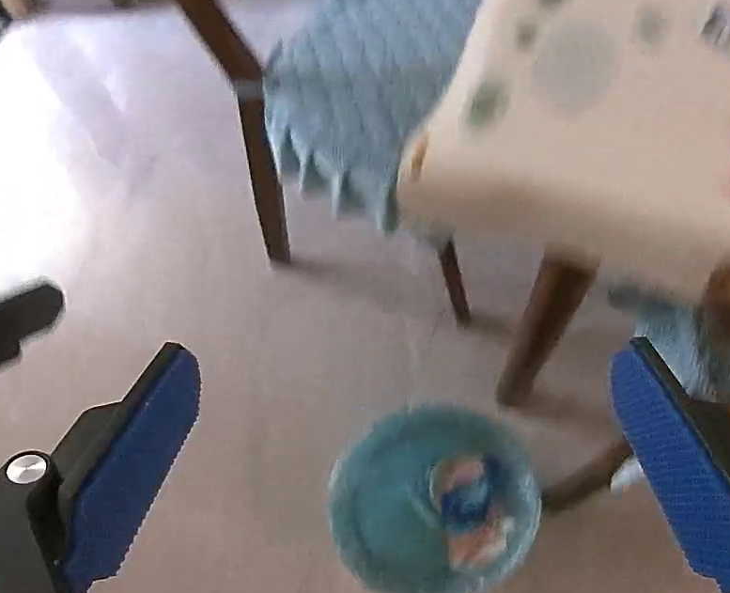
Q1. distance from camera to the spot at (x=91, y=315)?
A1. 116.9 cm

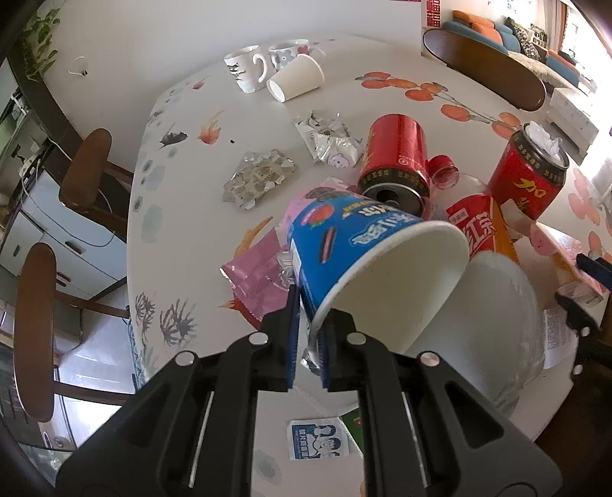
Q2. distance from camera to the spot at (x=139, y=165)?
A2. 39.2 cm

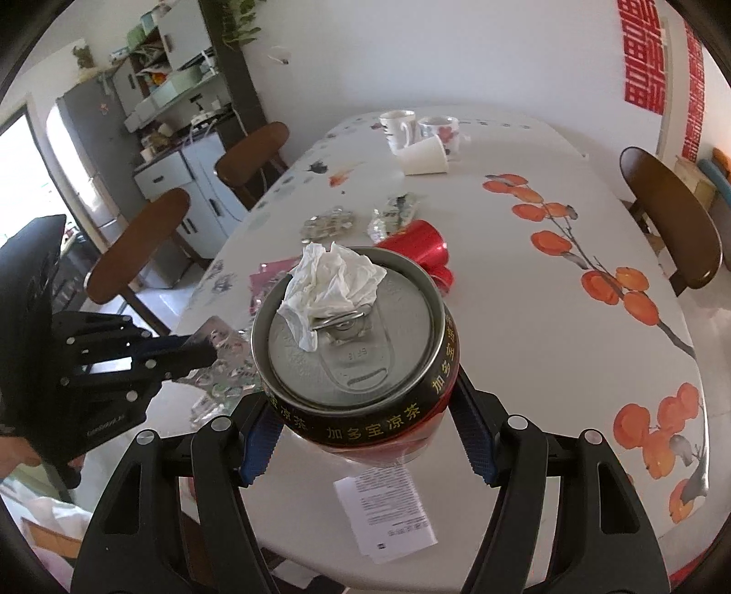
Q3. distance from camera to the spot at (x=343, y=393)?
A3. 6.3 cm

